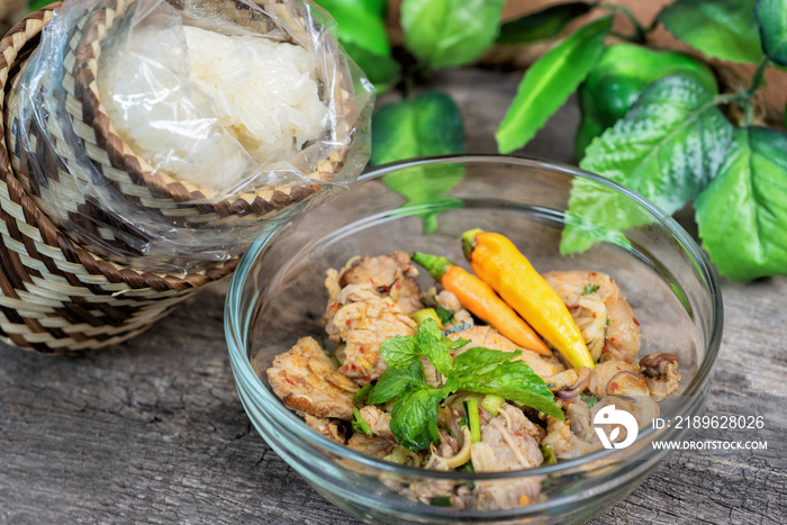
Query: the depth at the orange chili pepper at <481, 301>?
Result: 17.1 inches.
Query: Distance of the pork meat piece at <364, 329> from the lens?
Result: 16.0 inches.
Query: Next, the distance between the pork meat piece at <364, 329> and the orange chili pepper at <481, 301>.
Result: 2.1 inches.
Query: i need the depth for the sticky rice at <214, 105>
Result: 15.2 inches.
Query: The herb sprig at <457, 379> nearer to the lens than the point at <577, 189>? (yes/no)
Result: Yes.
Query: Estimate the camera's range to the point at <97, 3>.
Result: 15.1 inches.
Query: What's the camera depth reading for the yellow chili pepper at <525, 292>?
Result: 16.9 inches.
